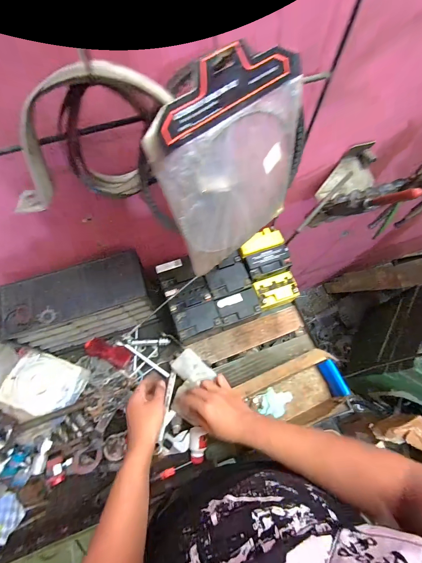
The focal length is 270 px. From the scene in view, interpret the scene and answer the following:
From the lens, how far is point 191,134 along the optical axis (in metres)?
0.272

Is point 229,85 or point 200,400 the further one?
point 200,400

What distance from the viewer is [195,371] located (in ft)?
2.178

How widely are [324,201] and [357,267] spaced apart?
1.035m

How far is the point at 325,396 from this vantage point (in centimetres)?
66.8

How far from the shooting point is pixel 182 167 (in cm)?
28.3

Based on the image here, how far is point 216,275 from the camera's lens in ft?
2.295

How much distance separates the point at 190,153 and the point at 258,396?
588mm

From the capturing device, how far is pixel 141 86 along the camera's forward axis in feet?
0.810

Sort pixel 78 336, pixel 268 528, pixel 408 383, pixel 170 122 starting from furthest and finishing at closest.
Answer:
pixel 408 383, pixel 78 336, pixel 268 528, pixel 170 122

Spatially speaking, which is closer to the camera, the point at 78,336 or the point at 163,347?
the point at 78,336

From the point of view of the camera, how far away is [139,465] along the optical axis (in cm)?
42.3

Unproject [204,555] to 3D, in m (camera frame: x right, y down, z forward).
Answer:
(-0.007, 0.292, 0.283)

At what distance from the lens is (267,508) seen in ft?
0.998

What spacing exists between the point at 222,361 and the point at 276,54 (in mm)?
639

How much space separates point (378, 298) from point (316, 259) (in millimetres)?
362

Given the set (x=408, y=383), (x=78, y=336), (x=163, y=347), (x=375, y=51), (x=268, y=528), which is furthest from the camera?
(x=408, y=383)

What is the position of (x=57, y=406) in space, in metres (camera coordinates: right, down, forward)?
(-0.357, 0.290, 0.617)

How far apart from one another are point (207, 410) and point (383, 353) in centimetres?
89.7

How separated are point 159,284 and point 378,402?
1.223 meters

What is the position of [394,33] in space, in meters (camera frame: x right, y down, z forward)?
(0.290, -0.392, 0.419)

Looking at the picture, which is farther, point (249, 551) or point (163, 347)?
point (163, 347)

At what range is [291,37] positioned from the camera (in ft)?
1.263
